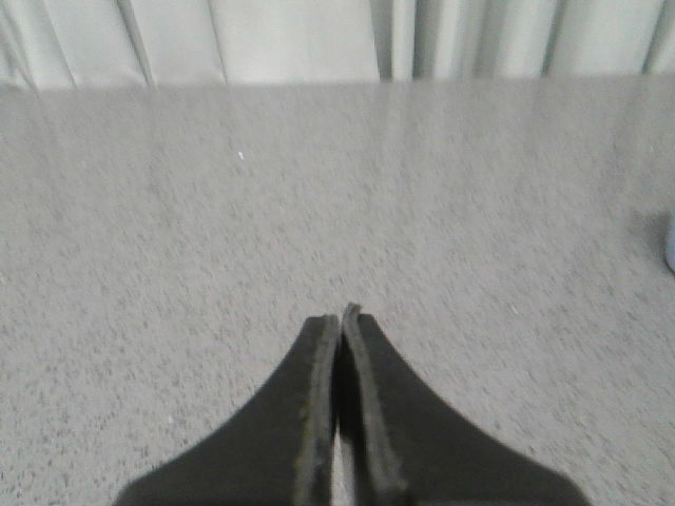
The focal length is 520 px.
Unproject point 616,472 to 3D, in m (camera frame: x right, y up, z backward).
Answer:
(0.139, -0.121, -0.260)

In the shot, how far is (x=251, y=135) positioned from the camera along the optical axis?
54.9 cm

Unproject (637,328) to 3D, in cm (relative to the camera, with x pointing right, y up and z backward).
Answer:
(19.3, -6.4, -33.7)

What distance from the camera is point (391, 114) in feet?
1.94

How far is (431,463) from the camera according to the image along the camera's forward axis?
0.208 ft

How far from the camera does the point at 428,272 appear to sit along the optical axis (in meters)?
0.38

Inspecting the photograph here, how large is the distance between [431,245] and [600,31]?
45.8cm

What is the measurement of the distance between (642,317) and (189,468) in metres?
0.36

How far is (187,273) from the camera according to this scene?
37.7cm

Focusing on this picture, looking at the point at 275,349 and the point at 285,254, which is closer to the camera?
the point at 275,349

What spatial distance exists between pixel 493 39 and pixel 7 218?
0.58 meters

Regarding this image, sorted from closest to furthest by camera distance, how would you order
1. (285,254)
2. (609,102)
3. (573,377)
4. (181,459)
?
1. (181,459)
2. (573,377)
3. (285,254)
4. (609,102)

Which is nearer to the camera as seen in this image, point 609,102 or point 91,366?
point 91,366

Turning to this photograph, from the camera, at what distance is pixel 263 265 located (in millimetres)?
385

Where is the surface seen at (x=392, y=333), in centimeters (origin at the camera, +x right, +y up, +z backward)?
(3.5, -6.7, -33.2)

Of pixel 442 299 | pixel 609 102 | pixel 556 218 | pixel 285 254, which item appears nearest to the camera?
pixel 442 299

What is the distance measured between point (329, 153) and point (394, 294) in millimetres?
207

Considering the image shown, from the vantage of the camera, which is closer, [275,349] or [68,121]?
[275,349]

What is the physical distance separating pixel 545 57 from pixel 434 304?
499mm

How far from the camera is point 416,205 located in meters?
0.45

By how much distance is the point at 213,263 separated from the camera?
38.7cm

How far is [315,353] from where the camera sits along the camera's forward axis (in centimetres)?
10.0

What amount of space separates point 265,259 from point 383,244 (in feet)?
0.30
